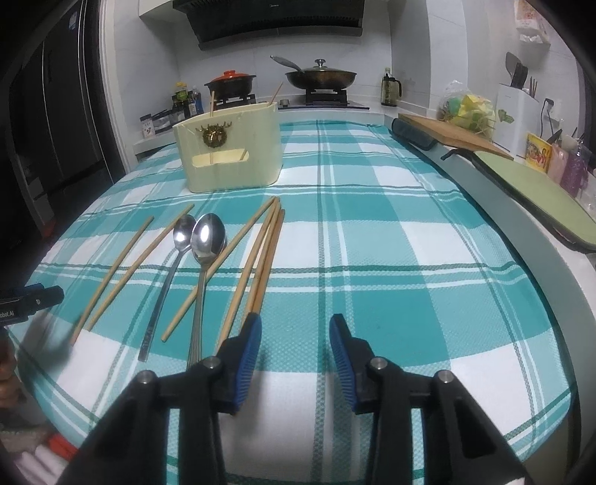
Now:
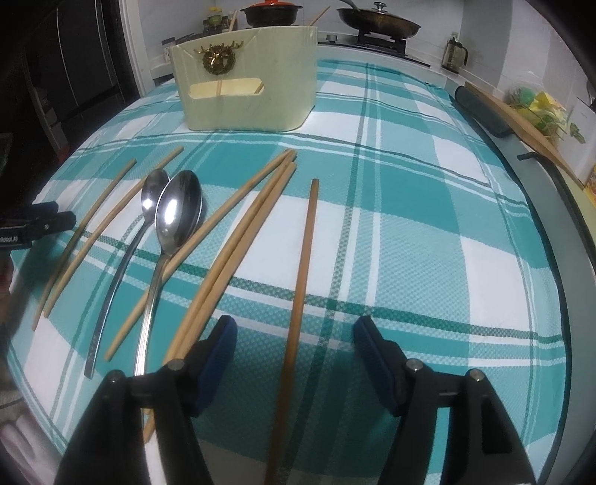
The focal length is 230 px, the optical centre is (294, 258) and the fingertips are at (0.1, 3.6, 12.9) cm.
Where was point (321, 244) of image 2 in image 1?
[307, 243]
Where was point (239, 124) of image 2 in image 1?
[232, 184]
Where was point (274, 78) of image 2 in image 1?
[255, 147]
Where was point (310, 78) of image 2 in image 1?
[277, 144]
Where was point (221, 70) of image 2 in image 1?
[217, 144]
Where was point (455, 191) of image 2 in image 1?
[393, 197]
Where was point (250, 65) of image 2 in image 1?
[237, 139]
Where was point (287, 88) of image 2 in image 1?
[264, 154]
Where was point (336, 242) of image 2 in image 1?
[316, 241]
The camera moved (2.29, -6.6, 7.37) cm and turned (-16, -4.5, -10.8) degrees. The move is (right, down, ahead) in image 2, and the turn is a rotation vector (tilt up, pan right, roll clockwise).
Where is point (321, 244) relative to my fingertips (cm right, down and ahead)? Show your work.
Match in image 1: (307, 243)
Lens distortion: small
Corrected for the turn = (307, 243) rotated by (16, 4.5, 10.8) degrees = (336, 180)
Shift in y = 180 - 244 = -64 px
Pixels from centre = 180 - 258 = -78 px
Depth = (focal length × move down - pixels from centre × move ahead) / shift = (230 × (-6.6) - (-78) × 7.37) / (-64) = (-1518 - (-574.86)) / (-64) = -943.14 / (-64) = 14.7 cm
Right of the camera = (x - centre x) × depth / focal length = (321 - 294) × 14.7 / 230 = 1.7 cm
Down from the camera = (y - centre y) × depth / focal length = (244 - 258) × 14.7 / 230 = -0.9 cm
Offset = (right, down, depth) - fingertips = (1.7, -0.9, 14.7) - (0.1, 3.6, 12.9) = (1.6, -4.5, 1.8) cm
Between the fingers? no
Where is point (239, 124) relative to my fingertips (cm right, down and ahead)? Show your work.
Match in image 1: (232, 184)
Lens distortion: too large to triangulate
Depth ≈ 22.7 cm
Right of the camera ≈ -6.3 cm
Down from the camera ≈ -15.4 cm
Offset = (right, down, depth) - fingertips = (-6.3, -15.4, 22.7) - (0.1, 3.6, 12.9) = (-6.4, -19.0, 9.8) cm
Between the fingers? no
